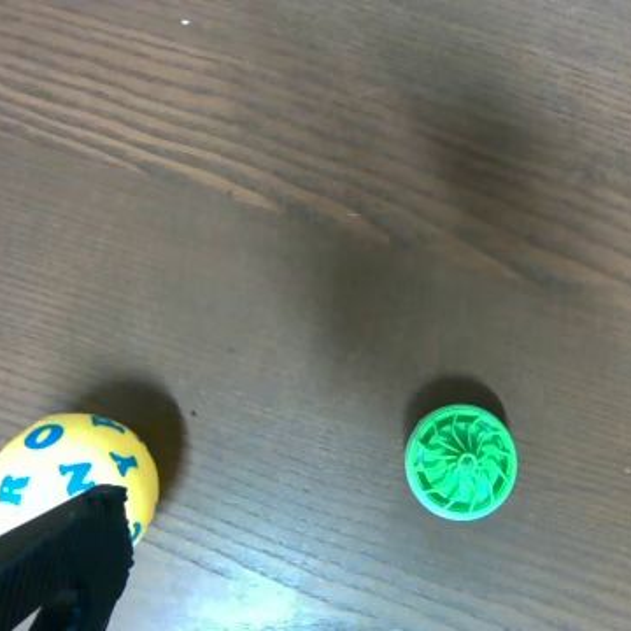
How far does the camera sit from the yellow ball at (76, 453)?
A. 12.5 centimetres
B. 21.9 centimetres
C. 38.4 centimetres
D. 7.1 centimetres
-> B
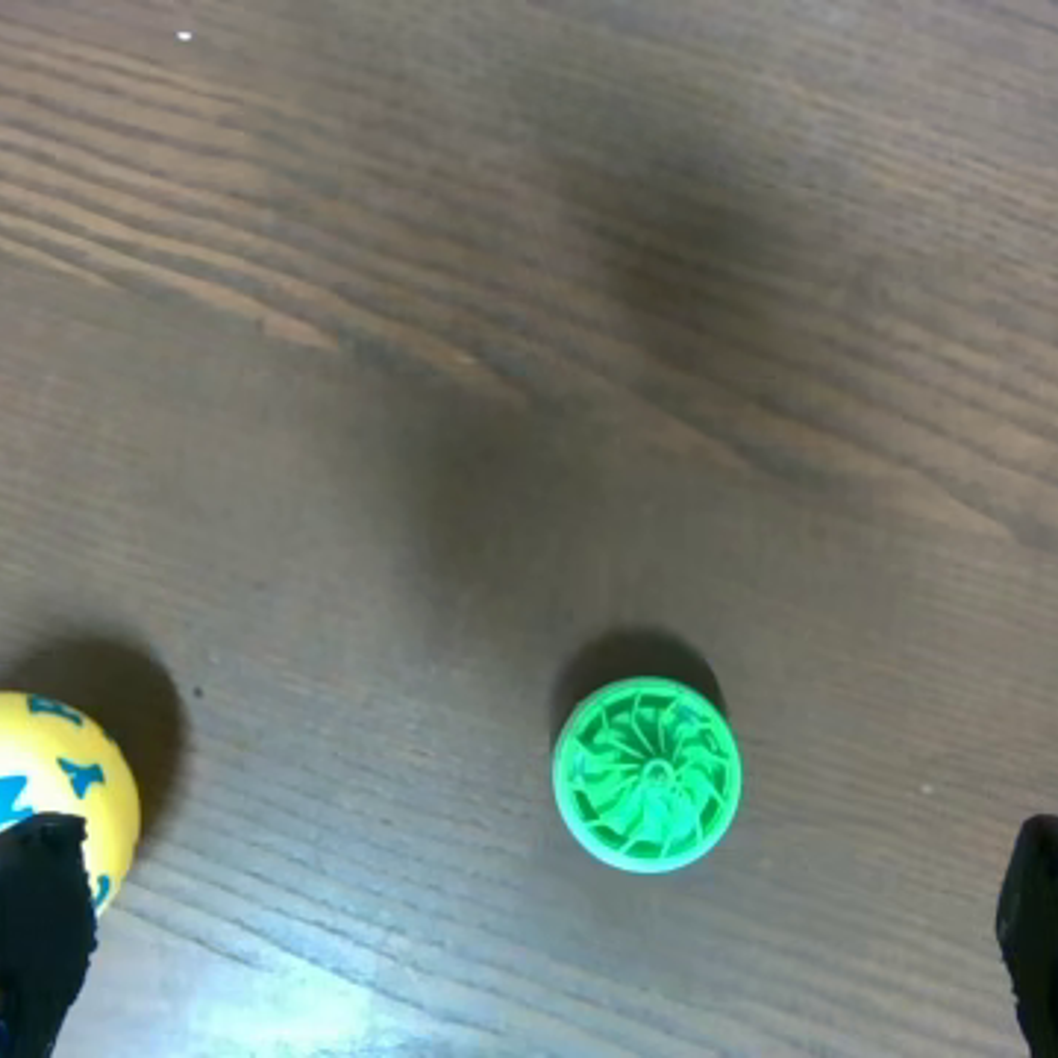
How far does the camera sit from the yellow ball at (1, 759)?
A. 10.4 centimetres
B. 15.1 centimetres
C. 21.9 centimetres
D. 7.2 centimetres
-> C
